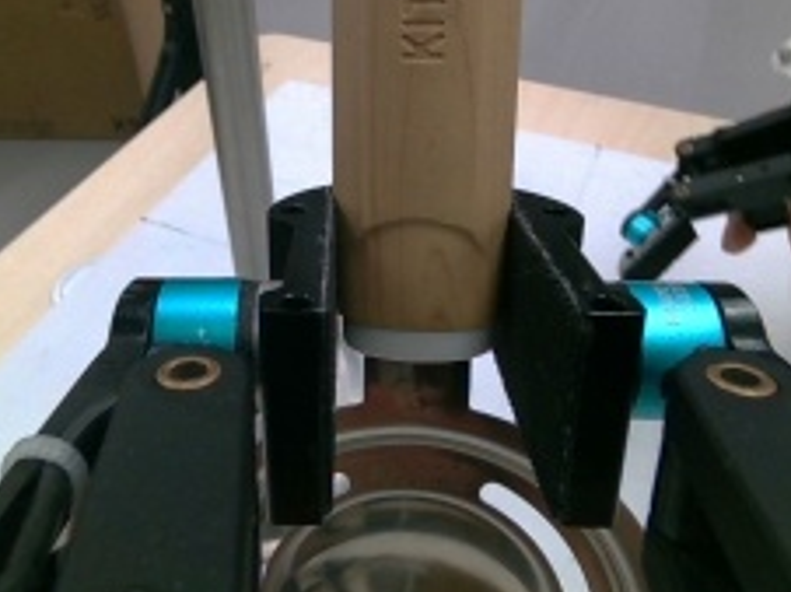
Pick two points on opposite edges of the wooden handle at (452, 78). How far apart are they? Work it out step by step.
Real size ~ 2.3 cm
Edges: (334, 78), (516, 78)
Size in the image = 516 - 334 = 182 px
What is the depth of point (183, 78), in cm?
148.0
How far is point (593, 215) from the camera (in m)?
0.49
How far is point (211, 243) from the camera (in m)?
0.48
